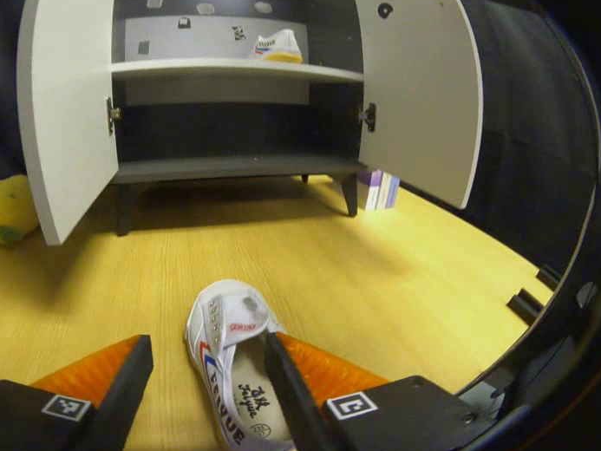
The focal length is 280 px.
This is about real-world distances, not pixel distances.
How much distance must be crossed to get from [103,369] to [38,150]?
16.5 cm

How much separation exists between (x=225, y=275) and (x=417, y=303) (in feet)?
0.934

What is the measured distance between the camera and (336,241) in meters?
0.500

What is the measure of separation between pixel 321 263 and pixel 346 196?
20.1 cm

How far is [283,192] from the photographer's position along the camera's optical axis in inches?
26.80

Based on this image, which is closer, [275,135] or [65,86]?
[65,86]

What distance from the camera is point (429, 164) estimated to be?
14.57 inches

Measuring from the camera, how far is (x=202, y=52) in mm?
528

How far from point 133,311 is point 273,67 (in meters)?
0.445

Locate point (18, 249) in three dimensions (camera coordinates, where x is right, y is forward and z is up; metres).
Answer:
(-0.460, 0.284, -0.060)

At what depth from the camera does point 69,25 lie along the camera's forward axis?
0.377ft

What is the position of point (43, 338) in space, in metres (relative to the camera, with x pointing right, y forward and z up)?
(-0.261, 0.181, -0.156)

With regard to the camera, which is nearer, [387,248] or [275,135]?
[387,248]

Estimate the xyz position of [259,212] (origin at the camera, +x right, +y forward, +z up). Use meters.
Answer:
(-0.083, 0.564, 0.031)

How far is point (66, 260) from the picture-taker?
0.306 meters

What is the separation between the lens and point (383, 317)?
34.3cm

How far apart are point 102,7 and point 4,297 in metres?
0.483

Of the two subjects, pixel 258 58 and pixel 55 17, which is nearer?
pixel 55 17

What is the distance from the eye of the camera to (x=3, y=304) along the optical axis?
18.6 centimetres

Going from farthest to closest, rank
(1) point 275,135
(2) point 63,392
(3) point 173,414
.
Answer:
(1) point 275,135 > (3) point 173,414 > (2) point 63,392

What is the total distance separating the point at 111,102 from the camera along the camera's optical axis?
0.285 metres

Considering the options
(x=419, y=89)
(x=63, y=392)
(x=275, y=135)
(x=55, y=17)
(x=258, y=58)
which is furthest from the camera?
(x=275, y=135)

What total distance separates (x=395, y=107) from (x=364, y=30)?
0.195 metres
